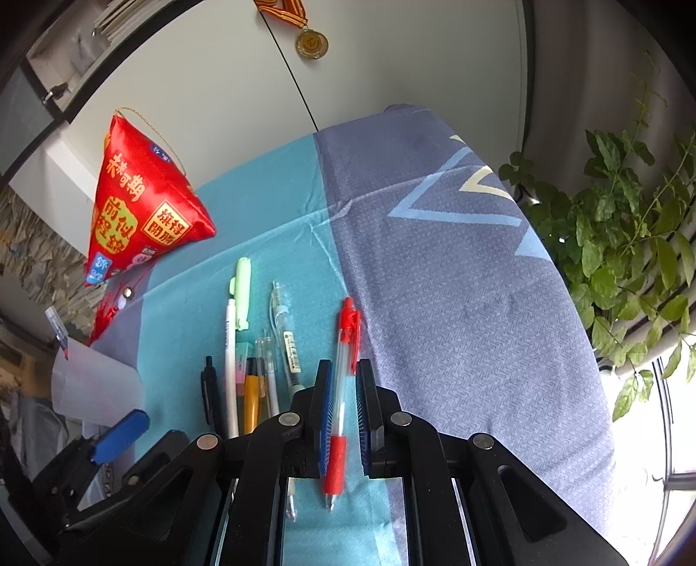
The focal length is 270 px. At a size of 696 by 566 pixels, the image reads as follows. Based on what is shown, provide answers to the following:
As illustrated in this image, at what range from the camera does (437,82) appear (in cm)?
41.0

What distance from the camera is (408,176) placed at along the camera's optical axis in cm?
22.5

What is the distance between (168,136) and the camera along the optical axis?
41.1cm

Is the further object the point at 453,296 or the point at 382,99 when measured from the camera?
the point at 382,99

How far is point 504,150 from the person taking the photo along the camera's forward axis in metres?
0.570

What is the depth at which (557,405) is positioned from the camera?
113mm

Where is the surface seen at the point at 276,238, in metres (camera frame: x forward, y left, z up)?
(0.236, 0.064, 0.054)

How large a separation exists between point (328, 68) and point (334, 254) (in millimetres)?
437

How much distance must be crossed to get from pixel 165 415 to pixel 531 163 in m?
0.657

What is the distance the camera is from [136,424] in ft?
0.445

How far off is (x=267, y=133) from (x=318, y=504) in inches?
24.02

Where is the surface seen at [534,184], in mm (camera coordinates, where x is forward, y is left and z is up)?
(393, -367, 219)

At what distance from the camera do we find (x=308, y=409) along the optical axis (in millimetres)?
86

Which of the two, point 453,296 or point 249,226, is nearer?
point 453,296

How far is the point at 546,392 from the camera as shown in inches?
4.71

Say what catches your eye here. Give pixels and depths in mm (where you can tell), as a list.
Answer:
- red pen (339,389)
- counter (457,283): 169 mm

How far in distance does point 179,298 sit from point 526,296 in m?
0.313

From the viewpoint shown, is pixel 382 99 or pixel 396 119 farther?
pixel 382 99
